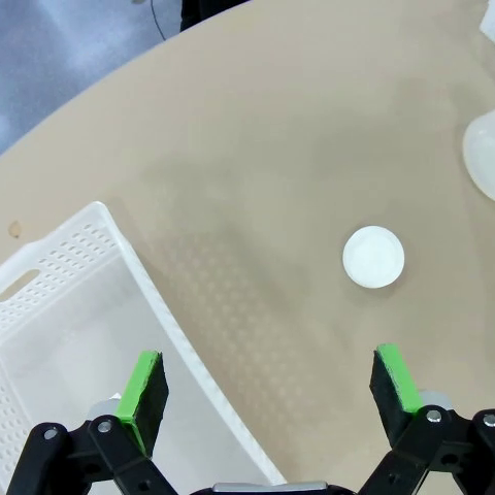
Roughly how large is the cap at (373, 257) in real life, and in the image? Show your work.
Real span ≈ 5.4 cm
Edge pixels: (373, 226), (373, 288)
Apparent span = 288 − 226 = 62 px
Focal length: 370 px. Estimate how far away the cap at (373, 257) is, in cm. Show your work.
Depth = focal length × real span ÷ apparent span = 370 × 5.4 ÷ 62 = 32.2 cm
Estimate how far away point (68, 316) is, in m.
0.307
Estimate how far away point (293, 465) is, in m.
0.285
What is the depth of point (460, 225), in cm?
33.2
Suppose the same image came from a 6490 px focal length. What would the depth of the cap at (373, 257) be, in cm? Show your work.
Depth = focal length × real span ÷ apparent span = 6490 × 5.4 ÷ 62 = 565.3 cm
